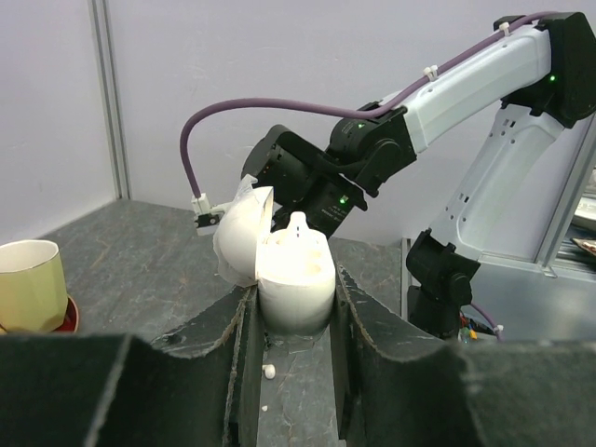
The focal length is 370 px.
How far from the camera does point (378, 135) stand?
1.142 feet

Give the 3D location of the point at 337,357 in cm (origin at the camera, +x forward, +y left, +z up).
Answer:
(10.3, -1.0, -3.7)

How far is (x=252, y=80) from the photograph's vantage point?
77.6 centimetres

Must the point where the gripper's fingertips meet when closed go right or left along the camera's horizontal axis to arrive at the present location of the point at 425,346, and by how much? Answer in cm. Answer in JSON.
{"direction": "right", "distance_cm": 2.4}

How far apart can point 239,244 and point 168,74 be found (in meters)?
0.828

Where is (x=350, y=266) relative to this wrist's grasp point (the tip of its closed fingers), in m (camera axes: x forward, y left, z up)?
(0.564, -0.094, -0.063)

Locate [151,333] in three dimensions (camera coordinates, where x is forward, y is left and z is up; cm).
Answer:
(50.6, 21.2, -15.2)

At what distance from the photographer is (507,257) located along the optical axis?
786 millimetres

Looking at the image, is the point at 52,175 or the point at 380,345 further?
the point at 52,175

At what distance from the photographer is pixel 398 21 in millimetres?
671

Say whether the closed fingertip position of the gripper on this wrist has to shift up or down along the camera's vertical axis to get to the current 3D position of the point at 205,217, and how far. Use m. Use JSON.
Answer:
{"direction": "up", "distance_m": 0.027}

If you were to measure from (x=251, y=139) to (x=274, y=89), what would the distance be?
0.395ft

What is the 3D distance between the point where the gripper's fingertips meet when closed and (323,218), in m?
0.228

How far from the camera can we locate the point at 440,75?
0.373 m

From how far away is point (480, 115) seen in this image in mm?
702

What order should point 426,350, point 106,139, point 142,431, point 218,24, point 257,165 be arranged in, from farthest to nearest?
point 106,139
point 218,24
point 257,165
point 426,350
point 142,431

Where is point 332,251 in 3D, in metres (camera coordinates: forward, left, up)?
(0.763, -0.061, -0.056)

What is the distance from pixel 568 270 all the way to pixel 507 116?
1.643 ft

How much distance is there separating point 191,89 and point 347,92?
0.353m

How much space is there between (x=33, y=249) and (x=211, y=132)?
46.5 centimetres

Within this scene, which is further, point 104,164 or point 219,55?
point 104,164

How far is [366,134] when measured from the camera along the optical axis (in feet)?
1.131

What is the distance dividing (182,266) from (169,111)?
15.76 inches

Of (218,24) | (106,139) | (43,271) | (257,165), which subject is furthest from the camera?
(106,139)

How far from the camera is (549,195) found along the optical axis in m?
0.723

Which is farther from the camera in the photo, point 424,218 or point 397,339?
point 424,218

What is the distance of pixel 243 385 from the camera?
0.253 ft
